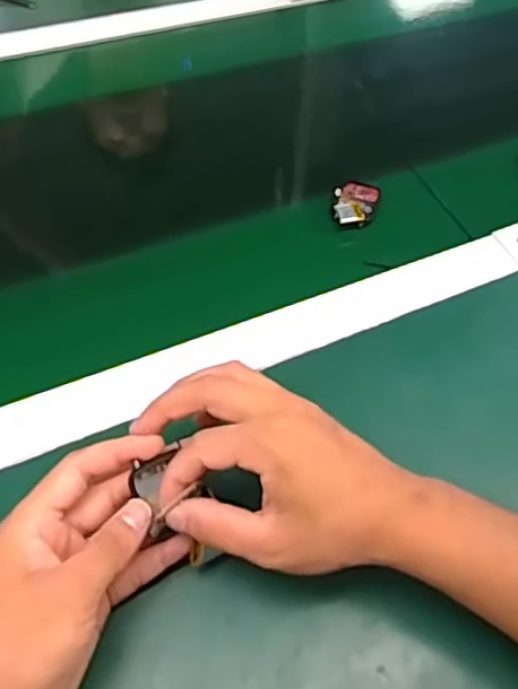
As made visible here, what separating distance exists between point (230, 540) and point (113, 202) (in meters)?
1.259

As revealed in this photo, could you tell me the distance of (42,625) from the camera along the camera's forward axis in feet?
1.080

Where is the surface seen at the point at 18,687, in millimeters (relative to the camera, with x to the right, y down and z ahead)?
(-98, 137, 325)

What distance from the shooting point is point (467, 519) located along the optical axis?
0.359 metres

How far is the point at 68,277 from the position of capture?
1.988ft

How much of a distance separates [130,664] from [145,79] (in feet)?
3.401

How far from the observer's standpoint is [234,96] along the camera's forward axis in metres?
1.241

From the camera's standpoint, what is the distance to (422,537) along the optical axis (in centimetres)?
35.2

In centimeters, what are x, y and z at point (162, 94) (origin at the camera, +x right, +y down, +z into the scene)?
(-19.5, -50.7, 129.5)

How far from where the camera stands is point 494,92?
1.013 m

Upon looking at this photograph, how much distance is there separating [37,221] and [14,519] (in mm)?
797

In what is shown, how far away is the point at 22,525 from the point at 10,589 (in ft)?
0.094

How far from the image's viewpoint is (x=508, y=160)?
2.022 feet

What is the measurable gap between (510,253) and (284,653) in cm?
33.1

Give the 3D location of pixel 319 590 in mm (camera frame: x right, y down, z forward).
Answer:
(35, 130, 407)

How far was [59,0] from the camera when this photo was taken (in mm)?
954

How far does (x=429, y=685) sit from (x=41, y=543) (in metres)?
0.209

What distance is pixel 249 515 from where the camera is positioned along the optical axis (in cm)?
35.8
